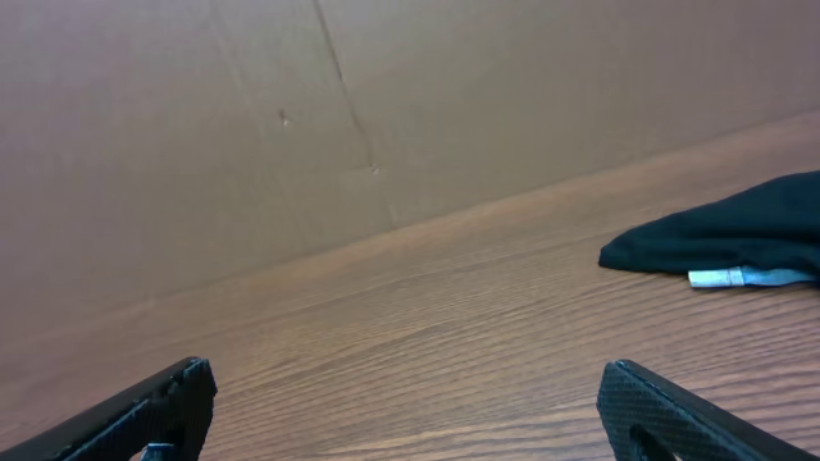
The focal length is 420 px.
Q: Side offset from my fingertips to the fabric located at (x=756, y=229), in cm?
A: Right: 27.8cm
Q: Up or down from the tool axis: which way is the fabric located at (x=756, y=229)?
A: Down
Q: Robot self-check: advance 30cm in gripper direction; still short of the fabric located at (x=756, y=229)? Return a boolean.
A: False
